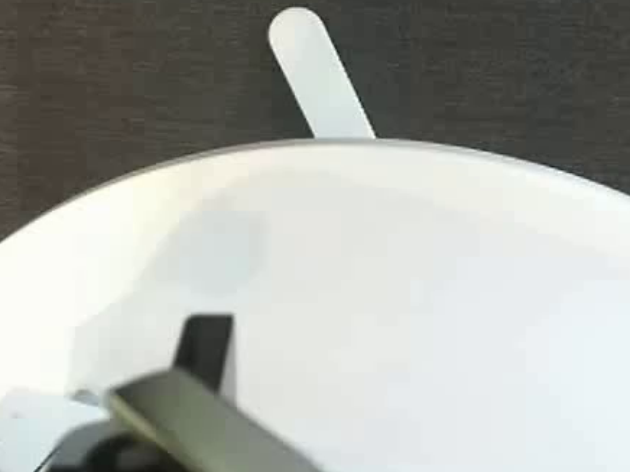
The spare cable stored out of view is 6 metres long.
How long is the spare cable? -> 6 metres
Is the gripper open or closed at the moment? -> It's hard to tell from this view, because the gripper is only partly visible and blurry.
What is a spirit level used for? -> It is used to check whether a surface is perfectly horizontal or vertical.
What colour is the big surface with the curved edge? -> White
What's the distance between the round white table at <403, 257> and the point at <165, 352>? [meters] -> Straight line: 0.210 metres.
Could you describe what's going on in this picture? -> A large, pale surface with a curved edge fills most of the view, and a light strip with a rounded end sticks out from beyond that edge. Behind it is a darker textured background. Blurry parts that look like a gripper show at the lower left.
